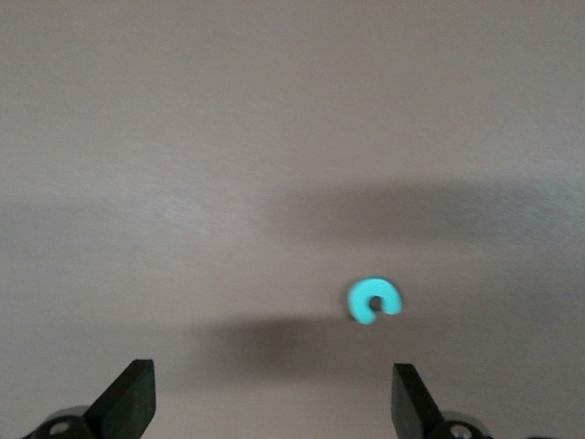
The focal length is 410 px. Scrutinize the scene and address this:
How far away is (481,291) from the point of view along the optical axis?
0.688ft

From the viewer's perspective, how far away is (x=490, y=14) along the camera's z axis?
206 millimetres

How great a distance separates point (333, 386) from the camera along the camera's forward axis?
0.706 ft

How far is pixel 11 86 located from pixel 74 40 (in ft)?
0.139

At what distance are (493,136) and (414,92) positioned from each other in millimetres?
47

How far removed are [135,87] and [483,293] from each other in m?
0.215

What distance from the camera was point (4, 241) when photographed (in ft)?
0.730

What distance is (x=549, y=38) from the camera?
0.205 m

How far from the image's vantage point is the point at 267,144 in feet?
0.702

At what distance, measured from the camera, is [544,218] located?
20.7cm

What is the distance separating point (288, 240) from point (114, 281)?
9.8cm

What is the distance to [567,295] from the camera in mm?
207

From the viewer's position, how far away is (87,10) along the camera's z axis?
217 mm

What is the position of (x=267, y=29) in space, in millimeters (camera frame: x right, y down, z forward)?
(-13, -99, 213)

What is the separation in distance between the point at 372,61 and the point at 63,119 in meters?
0.168

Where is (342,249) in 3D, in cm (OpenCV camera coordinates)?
(2.6, 1.6, 21.3)

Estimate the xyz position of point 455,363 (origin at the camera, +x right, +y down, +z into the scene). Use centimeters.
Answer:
(8.7, 7.7, 21.1)

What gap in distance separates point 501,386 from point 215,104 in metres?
0.213
